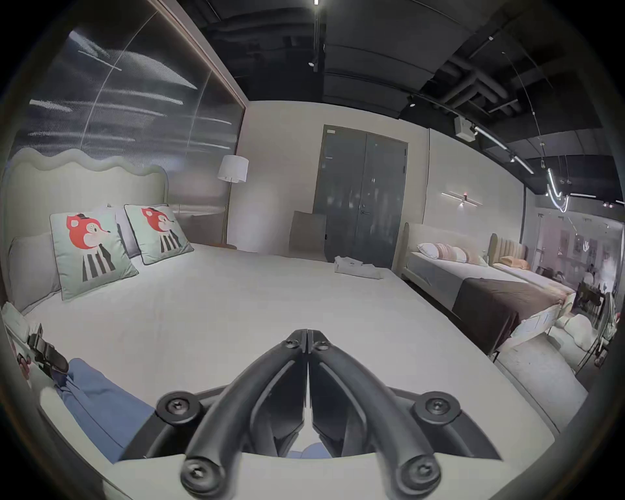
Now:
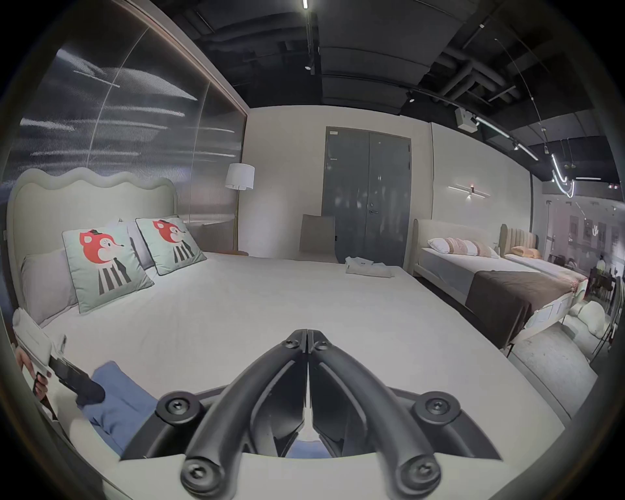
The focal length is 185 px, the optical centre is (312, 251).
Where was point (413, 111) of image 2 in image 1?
[412, 116]
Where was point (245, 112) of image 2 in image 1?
[244, 104]
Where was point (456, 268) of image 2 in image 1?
[444, 273]
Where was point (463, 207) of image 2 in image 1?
[455, 214]
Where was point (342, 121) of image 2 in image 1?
[340, 121]
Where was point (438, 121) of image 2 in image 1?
[437, 128]
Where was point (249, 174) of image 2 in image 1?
[243, 167]
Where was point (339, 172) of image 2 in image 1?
[333, 171]
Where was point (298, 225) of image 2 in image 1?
[288, 222]
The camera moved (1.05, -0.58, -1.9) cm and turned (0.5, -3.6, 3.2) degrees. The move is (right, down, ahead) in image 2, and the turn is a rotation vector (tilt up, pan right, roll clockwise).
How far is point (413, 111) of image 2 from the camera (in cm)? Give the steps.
Same point in image 1: (412, 116)
Lens distortion: too large to triangulate
Depth ≈ 238.9 cm
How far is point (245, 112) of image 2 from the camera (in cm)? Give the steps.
Same point in image 1: (244, 104)
Lens distortion: too large to triangulate
Depth ≈ 248.6 cm
